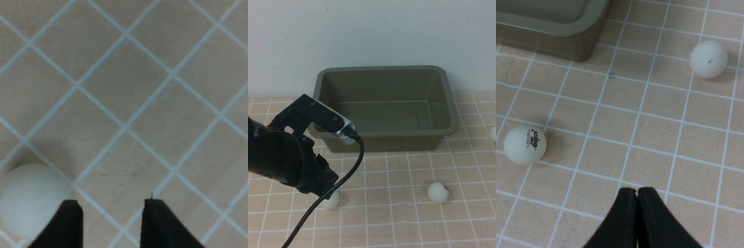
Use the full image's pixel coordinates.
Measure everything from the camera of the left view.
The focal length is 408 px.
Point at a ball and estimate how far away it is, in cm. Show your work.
Location: (29, 197)
Endpoints: (1, 226), (53, 169)
Apparent size = √((53 − 1)² + (226 − 169)²) = 77 px
Physical size ≈ 3.9 cm
Depth = focal length × physical size / apparent size = 408 × 3.9 / 77 = 20.7 cm
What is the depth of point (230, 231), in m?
0.24
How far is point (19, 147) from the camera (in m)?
0.24
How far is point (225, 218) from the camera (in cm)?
24.6
